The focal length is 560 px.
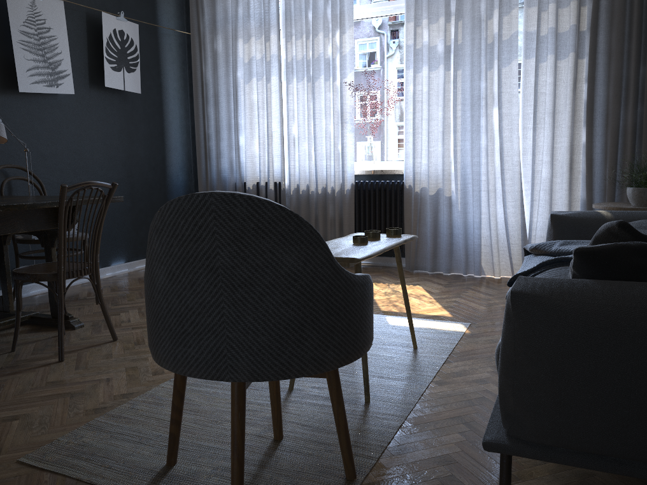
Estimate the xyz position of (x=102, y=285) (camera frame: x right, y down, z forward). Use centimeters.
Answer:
(-169, 33, 432)

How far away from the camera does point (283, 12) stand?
4.87 meters

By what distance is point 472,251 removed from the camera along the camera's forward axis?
4.44 meters

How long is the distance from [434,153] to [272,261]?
3410 millimetres

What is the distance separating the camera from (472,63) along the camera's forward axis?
14.0ft

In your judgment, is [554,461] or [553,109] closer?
[554,461]

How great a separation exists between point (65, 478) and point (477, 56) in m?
3.83

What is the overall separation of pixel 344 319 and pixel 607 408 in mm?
609

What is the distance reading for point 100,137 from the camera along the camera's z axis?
15.0ft

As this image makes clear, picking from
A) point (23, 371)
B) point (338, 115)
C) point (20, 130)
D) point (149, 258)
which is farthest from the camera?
point (338, 115)

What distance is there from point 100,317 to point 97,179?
161 cm

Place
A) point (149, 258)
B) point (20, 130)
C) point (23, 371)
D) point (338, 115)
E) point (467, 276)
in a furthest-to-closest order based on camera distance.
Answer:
1. point (338, 115)
2. point (467, 276)
3. point (20, 130)
4. point (23, 371)
5. point (149, 258)

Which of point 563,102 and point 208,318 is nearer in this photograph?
point 208,318

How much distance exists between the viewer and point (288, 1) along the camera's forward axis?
4801 mm

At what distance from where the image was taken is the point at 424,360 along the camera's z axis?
8.19ft

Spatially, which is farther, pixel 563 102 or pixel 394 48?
pixel 394 48

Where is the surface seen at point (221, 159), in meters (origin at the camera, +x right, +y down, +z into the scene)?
(-0.97, -0.79, 5.36)

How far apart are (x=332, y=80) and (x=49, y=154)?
228cm

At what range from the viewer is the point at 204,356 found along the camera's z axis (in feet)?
4.41

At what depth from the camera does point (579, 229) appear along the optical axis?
120 inches

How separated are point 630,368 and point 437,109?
355 cm

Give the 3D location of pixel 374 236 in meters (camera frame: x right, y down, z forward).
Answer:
(0.22, -0.03, 2.46)

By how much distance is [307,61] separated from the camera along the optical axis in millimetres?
4791
